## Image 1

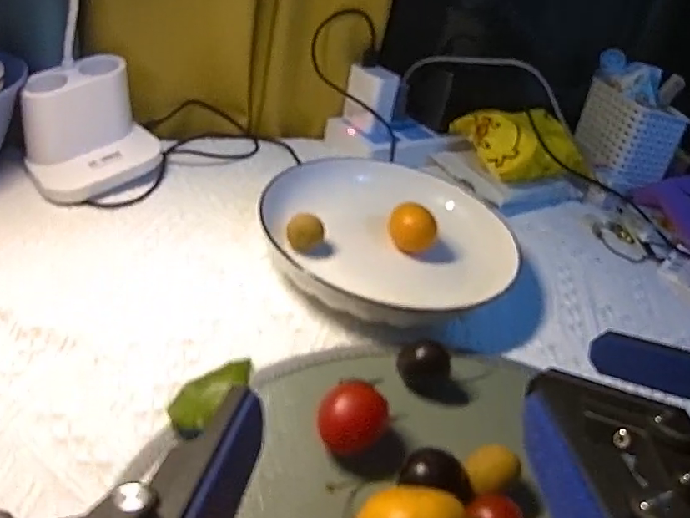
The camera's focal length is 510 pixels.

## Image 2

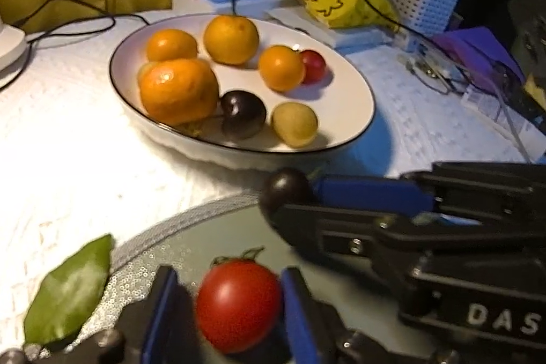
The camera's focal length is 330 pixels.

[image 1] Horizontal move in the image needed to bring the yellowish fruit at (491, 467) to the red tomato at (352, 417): left.
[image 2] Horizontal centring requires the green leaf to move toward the right.
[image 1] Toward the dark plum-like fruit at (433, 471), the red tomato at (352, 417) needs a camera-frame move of 34 mm right, 21 mm down and 11 mm back.
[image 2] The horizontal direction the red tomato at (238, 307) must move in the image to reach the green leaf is left.
